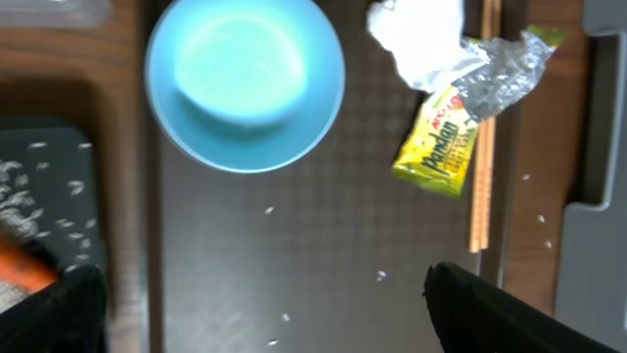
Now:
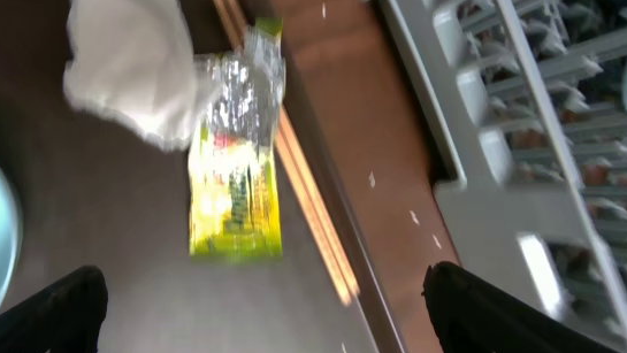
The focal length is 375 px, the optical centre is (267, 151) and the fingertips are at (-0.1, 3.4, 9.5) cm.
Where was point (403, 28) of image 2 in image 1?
[619, 72]
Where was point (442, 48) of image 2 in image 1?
out of view
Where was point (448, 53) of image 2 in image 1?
out of view
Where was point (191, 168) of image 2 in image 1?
[423, 109]
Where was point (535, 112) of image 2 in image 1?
out of view
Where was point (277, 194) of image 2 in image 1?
[470, 154]
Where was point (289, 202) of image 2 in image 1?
[472, 163]
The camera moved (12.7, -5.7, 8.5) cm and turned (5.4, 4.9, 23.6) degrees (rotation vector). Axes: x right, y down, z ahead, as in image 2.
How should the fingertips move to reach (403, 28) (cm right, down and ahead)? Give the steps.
In image 1: (619, 72)
Lens distortion: small
Without the rotation = (619, 72) rotated by (-5.4, -4.9, -23.6) degrees = (508, -3)
Parallax in x = 508 - 403 = 105 px
Pixels from centre = 508 - 267 = 241 px
Depth = (focal length × move right - pixels from centre × move ahead) / parallax = (375 × 12.7 - 241 × 8.5) / 105 = (4762.5 - 2048.5) / 105 = 2714 / 105 = 25.8 cm
Right of the camera = (x - centre x) × depth / focal length = (403 - 267) × 25.8 / 375 = 9.4 cm
Down from the camera = (y - centre y) × depth / focal length = (28 - 151) × 25.8 / 375 = -8.5 cm
From the fingertips = (right, down, depth) - fingertips = (9.4, -8.5, 25.8) - (-0.1, 3.4, 9.5) = (9.5, -11.9, 16.3) cm
Would the fingertips close on that exact spot? no
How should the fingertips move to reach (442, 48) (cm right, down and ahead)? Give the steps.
In image 1: out of view, so can't triangulate
Depth ≈ 23.0 cm
Right of the camera = (x - centre x) × depth / focal length = (442 - 267) × 23.0 / 375 = 10.7 cm
Down from the camera = (y - centre y) × depth / focal length = (48 - 151) × 23.0 / 375 = -6.3 cm
From the fingertips = (right, down, depth) - fingertips = (10.7, -6.3, 23.0) - (-0.1, 3.4, 9.5) = (10.8, -9.7, 13.5) cm
Would the fingertips close on that exact spot? no
